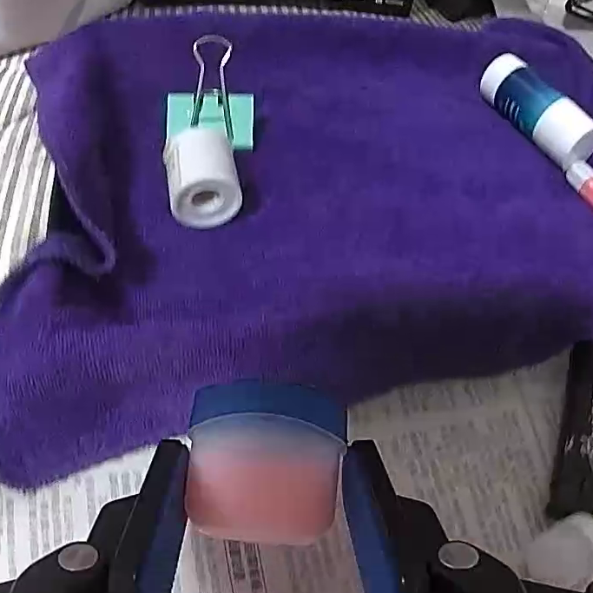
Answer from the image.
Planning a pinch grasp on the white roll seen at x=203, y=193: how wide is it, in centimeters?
3
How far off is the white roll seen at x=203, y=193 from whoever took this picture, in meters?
0.21
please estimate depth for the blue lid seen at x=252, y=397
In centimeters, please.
11
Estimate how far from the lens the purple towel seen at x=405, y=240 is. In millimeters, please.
226
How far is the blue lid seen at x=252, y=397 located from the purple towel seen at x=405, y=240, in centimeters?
14
